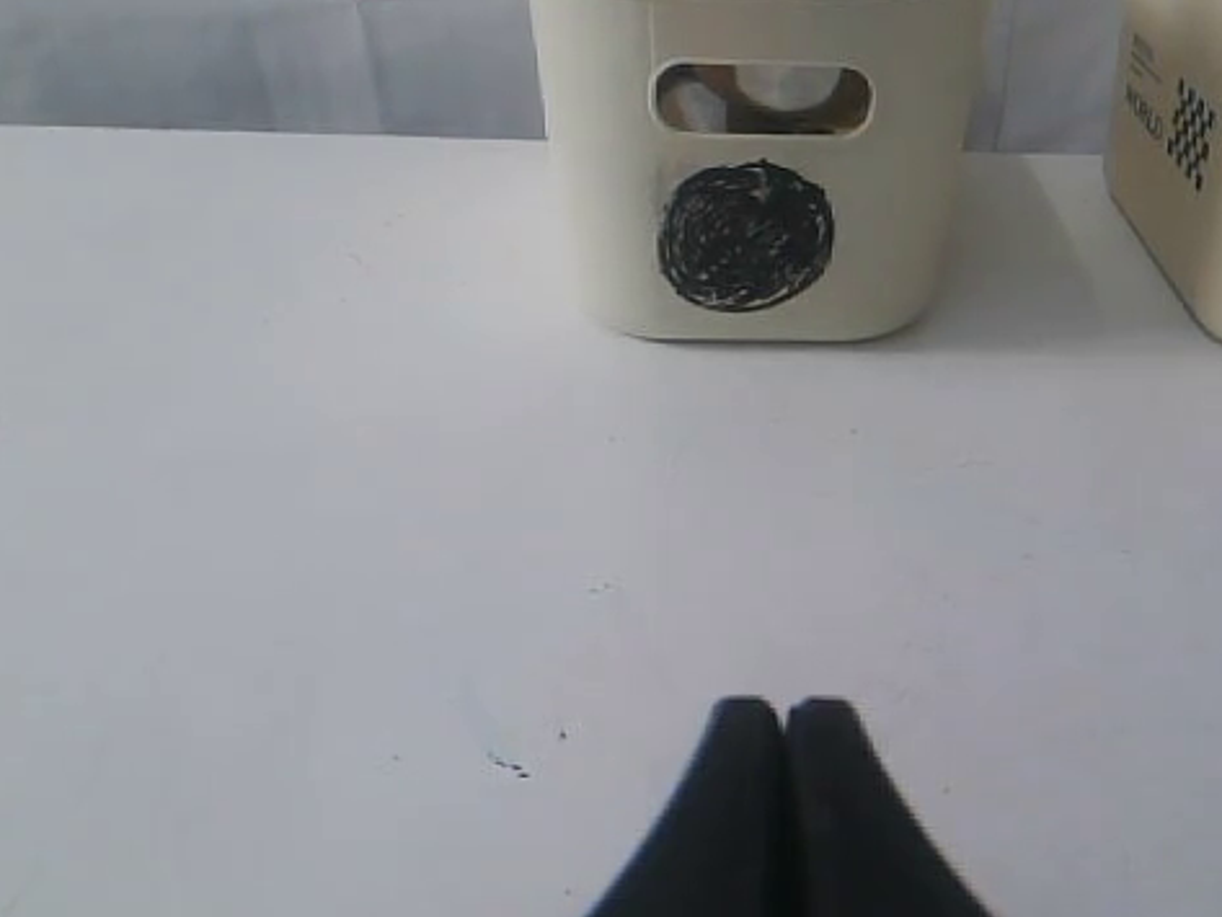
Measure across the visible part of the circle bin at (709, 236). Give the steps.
Actual size ≈ 15.5 cm
Edge pixels: (546, 114), (967, 114)
Size in pixels = 967 - 546 = 421 px
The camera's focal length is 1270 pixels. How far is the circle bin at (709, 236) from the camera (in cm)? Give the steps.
Distance = focal length · actual size / size in pixels = 1270 · 15.5 / 421 = 46.8 cm
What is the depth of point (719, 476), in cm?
44.2
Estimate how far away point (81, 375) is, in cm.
48.3
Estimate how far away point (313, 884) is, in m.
0.299
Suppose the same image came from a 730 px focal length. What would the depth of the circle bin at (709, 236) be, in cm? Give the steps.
Distance = focal length · actual size / size in pixels = 730 · 15.5 / 421 = 26.9 cm
